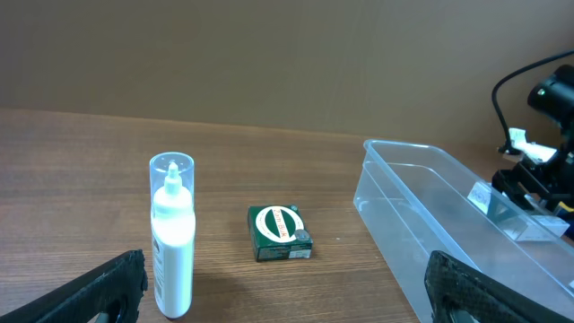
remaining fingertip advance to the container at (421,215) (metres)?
Close to 0.151 m.
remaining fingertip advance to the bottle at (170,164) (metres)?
Close to 0.111 m.
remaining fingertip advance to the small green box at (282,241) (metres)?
Close to 0.174 m.
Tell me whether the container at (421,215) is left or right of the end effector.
From what I can see, right.
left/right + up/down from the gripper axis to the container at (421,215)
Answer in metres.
It's 0.124 m right and 0.092 m down in the gripper's frame.
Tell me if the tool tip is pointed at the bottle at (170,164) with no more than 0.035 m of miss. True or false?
false
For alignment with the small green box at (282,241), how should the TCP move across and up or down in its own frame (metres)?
Move 0.007 m left and 0.144 m down.
